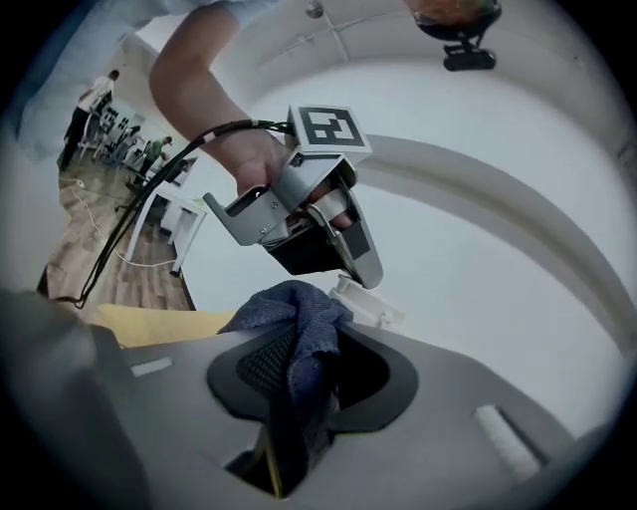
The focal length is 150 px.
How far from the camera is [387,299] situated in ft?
1.632

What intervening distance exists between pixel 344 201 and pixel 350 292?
0.280ft

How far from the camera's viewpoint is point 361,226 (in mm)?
124

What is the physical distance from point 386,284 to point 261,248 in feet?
2.191

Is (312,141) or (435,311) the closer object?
(312,141)

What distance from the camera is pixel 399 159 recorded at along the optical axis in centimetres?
56.9

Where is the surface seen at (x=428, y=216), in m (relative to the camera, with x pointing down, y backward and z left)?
(-0.139, -0.505, -0.430)

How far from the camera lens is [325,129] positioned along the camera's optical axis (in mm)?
103

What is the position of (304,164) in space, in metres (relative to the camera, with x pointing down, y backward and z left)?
(-0.062, -0.098, 0.011)

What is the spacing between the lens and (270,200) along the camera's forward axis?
11.4 cm

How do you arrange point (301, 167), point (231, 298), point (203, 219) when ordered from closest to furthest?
point (301, 167), point (231, 298), point (203, 219)

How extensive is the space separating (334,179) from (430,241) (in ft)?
1.766

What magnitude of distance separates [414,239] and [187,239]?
1.881m

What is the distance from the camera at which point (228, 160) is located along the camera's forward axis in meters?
0.117

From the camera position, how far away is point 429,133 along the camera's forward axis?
1.362 feet

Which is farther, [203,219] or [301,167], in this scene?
[203,219]

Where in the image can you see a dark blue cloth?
(302, 335)

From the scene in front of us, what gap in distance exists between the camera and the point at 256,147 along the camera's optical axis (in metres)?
0.114

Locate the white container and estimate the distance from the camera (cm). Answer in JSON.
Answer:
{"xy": [365, 305], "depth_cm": 13.5}
